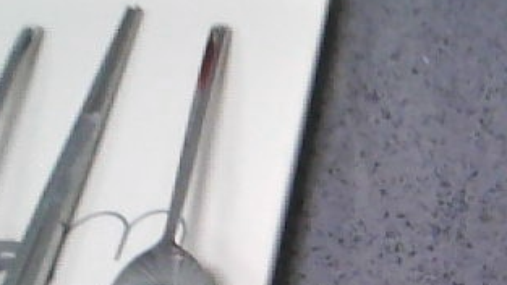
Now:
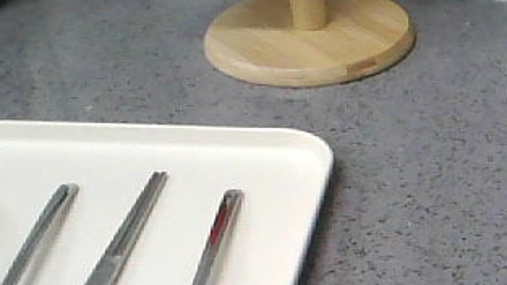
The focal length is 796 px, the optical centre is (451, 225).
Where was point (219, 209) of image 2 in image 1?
[206, 50]
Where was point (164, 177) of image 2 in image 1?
[139, 12]
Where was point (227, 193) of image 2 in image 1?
[213, 29]
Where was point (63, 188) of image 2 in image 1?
[27, 31]
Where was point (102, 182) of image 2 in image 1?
[69, 21]
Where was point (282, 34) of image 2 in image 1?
out of view
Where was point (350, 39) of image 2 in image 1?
out of view
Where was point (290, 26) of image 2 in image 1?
out of view
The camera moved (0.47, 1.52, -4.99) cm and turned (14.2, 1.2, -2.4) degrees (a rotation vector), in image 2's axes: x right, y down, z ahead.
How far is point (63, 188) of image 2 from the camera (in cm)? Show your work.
In image 1: (27, 31)
Lens distortion: too large to triangulate
Estimated depth ≈ 42.9 cm
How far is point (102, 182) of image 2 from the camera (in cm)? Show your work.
In image 1: (69, 21)
Lens distortion: small
With the camera's turn undone = (69, 21) rotated by (-14.2, -1.2, 2.4) degrees = (66, 206)
Disparity in x = 66 - 102 = -36 px
Pixels from centre = 66 - 451 = -385 px
Depth = (focal length * move right - pixels from centre * move ahead) / disparity = (796 * 0.47 - (-385) * (-4.99)) / (-36) = (374.12 - 1921.15) / (-36) = -1547.03 / (-36) = 43.0 cm
